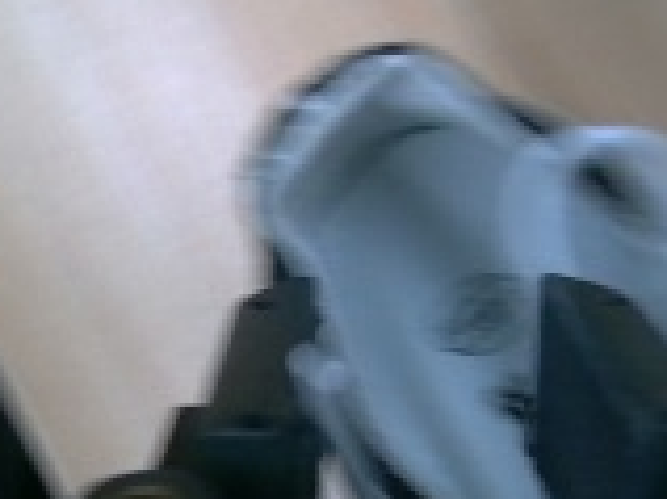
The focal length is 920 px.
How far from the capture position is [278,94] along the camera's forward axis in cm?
19.4

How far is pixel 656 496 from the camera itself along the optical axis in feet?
0.24

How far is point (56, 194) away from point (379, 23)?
8.0cm

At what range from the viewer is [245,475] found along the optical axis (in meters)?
0.07

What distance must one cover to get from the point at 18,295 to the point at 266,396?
13.9cm

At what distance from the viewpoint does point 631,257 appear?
5.20 inches

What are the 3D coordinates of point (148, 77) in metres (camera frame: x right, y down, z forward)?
(-0.040, -0.037, 0.201)

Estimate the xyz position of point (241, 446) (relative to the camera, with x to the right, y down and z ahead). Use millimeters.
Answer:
(-8, 16, 74)

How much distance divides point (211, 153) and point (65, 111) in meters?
0.04

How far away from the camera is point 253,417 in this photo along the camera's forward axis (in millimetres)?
77

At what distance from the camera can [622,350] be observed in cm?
8.6

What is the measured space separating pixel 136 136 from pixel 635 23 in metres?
0.11

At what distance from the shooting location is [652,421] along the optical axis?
0.07m

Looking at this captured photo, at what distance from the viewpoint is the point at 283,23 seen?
19.5 centimetres

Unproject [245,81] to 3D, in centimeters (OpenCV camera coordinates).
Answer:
(-1.9, -3.5, 19.6)

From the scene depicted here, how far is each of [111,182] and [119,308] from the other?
0.03m

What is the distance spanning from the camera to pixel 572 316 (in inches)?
3.69

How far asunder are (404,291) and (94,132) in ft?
0.32
